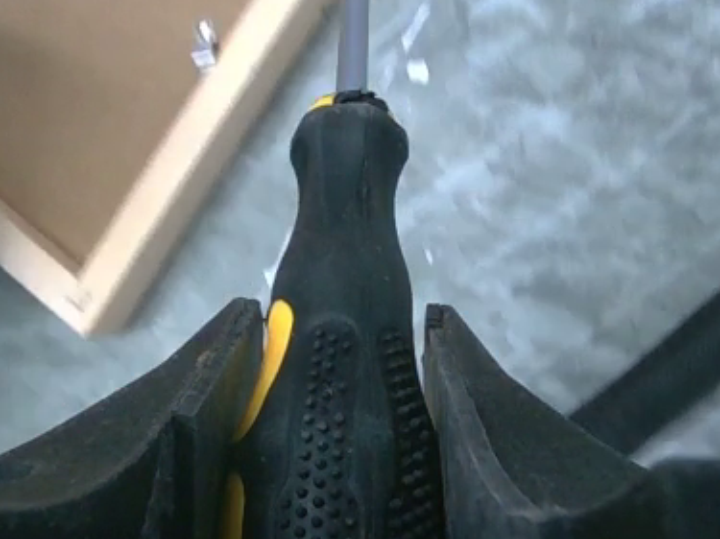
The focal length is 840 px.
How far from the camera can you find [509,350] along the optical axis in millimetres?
262

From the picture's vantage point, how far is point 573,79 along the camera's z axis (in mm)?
256

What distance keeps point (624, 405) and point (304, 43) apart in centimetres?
15.6

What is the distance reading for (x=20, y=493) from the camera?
63 mm

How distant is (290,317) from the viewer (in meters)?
0.118

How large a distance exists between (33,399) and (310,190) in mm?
224

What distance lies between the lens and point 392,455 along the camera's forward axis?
104 millimetres

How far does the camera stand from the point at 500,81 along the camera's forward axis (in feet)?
0.863

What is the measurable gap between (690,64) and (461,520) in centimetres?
21.3

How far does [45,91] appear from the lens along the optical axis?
0.993ft

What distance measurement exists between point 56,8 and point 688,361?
24.7 centimetres

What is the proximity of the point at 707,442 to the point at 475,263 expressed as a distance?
0.086 meters

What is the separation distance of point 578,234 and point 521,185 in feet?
0.078

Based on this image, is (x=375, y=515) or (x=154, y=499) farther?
(x=375, y=515)

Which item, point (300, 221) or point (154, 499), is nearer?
point (154, 499)

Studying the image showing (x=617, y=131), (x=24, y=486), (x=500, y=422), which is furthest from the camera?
(x=617, y=131)

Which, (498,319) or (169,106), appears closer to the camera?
(498,319)

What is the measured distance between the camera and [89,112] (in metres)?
0.297

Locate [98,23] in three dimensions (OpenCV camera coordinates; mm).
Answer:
(-94, -89, 296)

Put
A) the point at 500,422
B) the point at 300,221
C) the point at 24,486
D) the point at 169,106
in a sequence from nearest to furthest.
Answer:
the point at 24,486, the point at 500,422, the point at 300,221, the point at 169,106

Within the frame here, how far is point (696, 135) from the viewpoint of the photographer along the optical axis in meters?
0.245

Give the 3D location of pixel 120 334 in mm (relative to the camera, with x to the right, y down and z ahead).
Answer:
(-86, 23, 304)

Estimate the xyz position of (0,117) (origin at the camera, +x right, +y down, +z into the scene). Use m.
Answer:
(-0.133, -0.057, 0.308)
